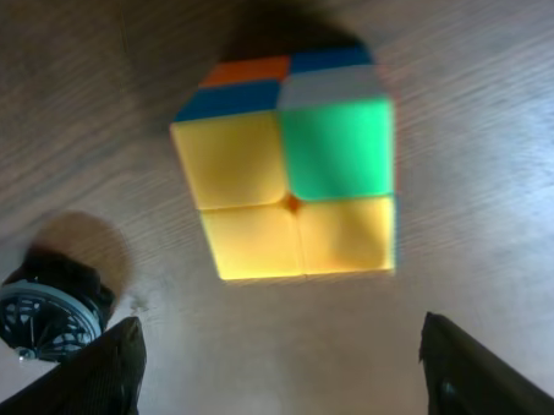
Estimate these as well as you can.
> Is the multicoloured puzzle cube at pixel (283, 126) down or up from the block at pixel (347, 227), going by the image?
Up.
> From this view, does the block at pixel (347, 227) appear wider than 10 mm?
Yes.
